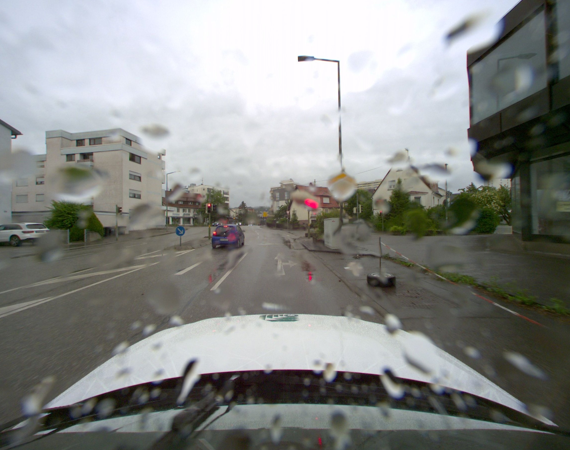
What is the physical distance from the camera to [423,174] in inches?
1407

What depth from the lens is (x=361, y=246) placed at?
12.5 metres

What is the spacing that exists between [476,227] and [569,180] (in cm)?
2607

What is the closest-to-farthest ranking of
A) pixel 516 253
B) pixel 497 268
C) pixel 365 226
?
pixel 497 268 → pixel 516 253 → pixel 365 226

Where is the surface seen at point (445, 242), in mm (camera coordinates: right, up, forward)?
(7513, -828, 11716)

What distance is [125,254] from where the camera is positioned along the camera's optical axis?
38.3 ft

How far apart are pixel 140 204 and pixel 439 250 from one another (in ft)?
133

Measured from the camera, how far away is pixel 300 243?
16725 millimetres

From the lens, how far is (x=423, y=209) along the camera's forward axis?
35.2m

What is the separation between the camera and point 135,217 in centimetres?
3664

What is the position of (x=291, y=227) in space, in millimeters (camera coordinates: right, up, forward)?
(1148, -524, 46807)

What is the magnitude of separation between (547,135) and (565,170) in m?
1.28

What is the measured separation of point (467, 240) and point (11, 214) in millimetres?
31557

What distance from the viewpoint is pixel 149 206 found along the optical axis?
131 feet

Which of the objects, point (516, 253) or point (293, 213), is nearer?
point (516, 253)

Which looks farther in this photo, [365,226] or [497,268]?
[365,226]

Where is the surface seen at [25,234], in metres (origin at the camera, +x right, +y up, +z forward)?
(-17.80, -0.61, 15.91)

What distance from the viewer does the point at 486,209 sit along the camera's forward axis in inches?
1112

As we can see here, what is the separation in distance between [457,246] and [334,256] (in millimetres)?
5077

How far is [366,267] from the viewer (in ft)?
25.3

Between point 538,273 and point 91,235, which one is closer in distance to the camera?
point 538,273

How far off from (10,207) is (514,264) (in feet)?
101

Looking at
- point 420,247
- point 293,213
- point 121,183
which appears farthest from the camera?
point 293,213
